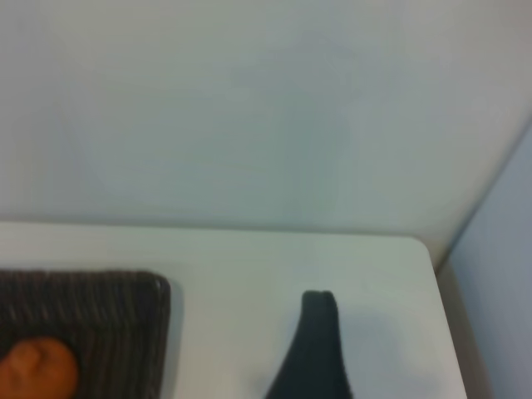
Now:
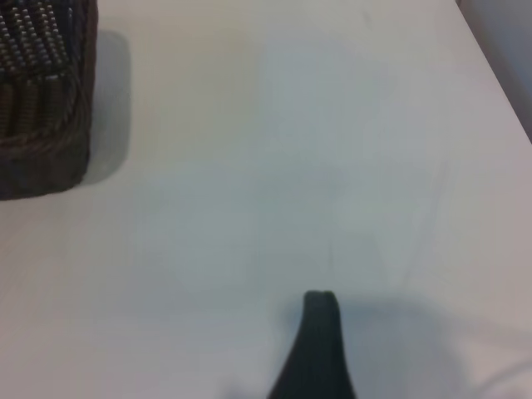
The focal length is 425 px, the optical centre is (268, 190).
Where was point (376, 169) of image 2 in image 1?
out of view
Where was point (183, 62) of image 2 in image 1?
[236, 295]
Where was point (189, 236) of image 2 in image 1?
out of view
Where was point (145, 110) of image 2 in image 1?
[203, 344]
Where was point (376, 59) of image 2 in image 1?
[388, 313]
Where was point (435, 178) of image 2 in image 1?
out of view
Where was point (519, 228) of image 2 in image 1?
out of view
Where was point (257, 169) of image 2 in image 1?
out of view
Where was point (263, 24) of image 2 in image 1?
[301, 261]
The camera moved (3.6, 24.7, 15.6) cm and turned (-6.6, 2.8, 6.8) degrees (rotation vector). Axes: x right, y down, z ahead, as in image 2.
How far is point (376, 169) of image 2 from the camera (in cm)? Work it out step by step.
Same point in image 1: out of view, so can't triangulate
Depth ≈ 42.1 cm
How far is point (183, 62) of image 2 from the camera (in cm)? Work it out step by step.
Same point in image 1: (236, 295)
Lens distortion: small
Corrected for the turn = (236, 295) rotated by (6.6, -2.8, -6.8) degrees = (226, 249)
Disparity in y = 249 - 62 = 187 px
Pixels from centre = 249 - 190 = 59 px
Depth = (focal length * move down - pixels from centre * move ahead) / disparity = (425 * 24.7 - 59 * 15.6) / 187 = (10497.5 - 920.4) / 187 = 9577.1 / 187 = 51.2 cm
